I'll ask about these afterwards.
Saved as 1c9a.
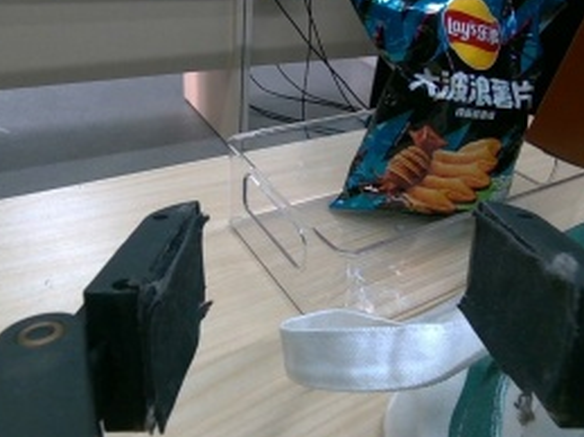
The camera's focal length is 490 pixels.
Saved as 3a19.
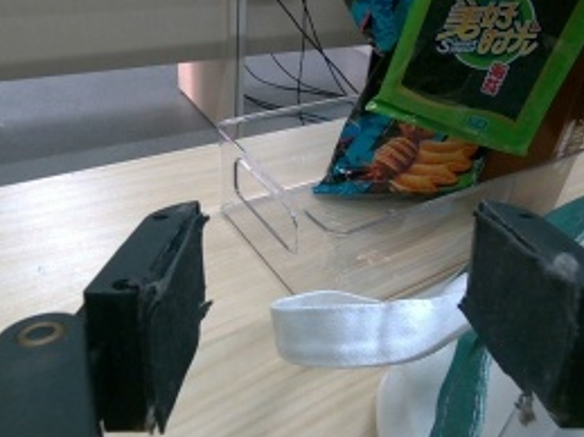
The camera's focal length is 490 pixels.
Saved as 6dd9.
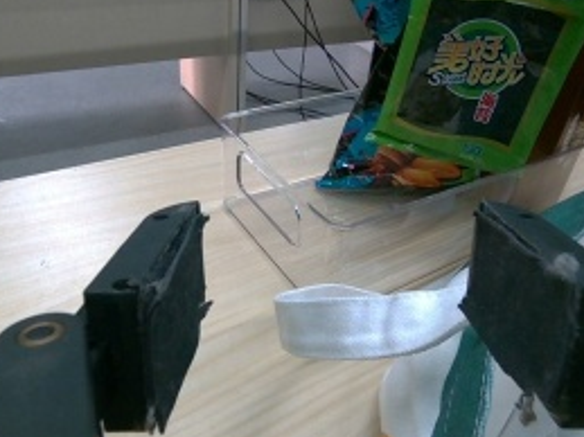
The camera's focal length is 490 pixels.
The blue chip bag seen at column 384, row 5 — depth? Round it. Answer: 13 inches
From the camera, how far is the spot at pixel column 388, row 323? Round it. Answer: 7 inches
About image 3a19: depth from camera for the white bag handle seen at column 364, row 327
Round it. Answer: 7 inches
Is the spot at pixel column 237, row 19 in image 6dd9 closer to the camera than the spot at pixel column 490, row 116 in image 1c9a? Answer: no
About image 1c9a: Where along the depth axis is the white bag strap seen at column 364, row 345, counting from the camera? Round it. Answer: 7 inches
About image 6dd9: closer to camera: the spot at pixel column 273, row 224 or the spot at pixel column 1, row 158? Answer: the spot at pixel column 273, row 224
